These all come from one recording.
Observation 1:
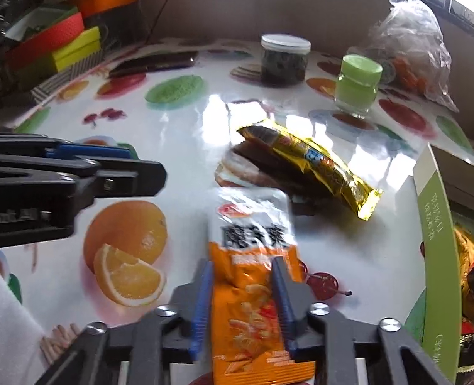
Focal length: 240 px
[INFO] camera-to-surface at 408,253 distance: 13.3 centimeters
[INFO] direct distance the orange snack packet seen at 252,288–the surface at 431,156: 17.8 centimeters
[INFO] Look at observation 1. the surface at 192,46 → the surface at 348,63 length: 36.8 centimeters
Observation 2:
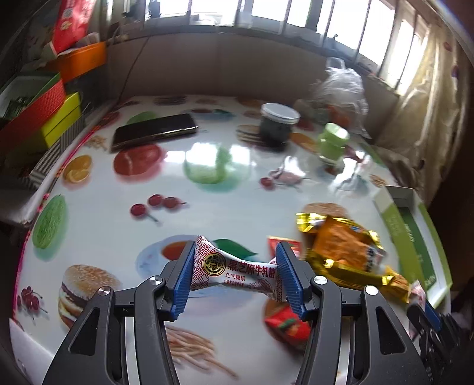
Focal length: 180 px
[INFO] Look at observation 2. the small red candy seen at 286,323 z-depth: 12.8 centimeters
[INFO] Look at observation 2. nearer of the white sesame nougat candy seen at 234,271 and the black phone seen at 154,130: the white sesame nougat candy
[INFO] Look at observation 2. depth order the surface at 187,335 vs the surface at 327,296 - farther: the surface at 187,335
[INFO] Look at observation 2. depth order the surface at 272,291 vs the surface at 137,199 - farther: the surface at 137,199
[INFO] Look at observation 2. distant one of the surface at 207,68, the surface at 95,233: the surface at 207,68
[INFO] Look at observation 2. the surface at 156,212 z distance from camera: 19.7 centimeters
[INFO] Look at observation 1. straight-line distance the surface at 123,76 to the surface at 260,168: 32.2 centimeters
